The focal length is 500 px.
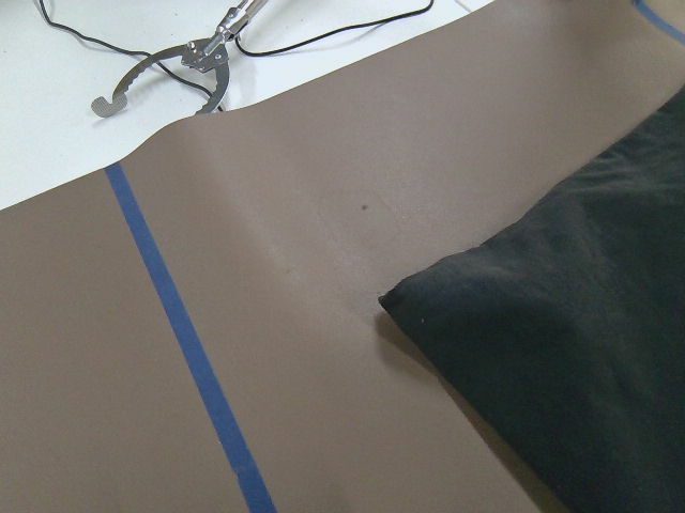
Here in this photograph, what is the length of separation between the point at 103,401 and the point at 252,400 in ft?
0.239

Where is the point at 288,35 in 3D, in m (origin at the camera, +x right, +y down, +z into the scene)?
(-0.061, -0.251, 0.558)

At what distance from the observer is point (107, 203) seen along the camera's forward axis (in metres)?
0.305

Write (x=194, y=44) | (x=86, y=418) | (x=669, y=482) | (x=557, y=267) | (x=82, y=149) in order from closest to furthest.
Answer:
(x=669, y=482)
(x=86, y=418)
(x=557, y=267)
(x=82, y=149)
(x=194, y=44)

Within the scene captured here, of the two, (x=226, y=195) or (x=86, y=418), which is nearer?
(x=86, y=418)

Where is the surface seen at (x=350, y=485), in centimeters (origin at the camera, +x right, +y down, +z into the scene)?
(0.3, 9.8, 21.5)

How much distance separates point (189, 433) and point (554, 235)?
0.212 m

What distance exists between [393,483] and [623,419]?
0.107 metres

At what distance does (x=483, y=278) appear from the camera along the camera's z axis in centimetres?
25.8

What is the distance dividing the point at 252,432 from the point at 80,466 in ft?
0.258

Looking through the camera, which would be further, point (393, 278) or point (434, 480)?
point (393, 278)

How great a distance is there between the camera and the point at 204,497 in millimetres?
216

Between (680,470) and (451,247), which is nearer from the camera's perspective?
(680,470)

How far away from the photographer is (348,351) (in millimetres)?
248

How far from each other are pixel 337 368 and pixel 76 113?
0.425m

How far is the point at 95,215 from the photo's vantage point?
301 millimetres

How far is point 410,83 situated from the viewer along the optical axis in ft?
1.146

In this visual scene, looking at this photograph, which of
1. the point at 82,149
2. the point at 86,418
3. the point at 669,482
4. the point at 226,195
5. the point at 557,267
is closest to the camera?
the point at 669,482

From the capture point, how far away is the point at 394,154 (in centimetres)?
31.6

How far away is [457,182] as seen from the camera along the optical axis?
0.991 ft

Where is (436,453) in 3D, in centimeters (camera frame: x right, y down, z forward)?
(4.1, 8.6, 22.1)

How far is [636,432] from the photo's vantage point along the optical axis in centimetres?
21.8

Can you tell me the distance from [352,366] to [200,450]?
3.14 inches
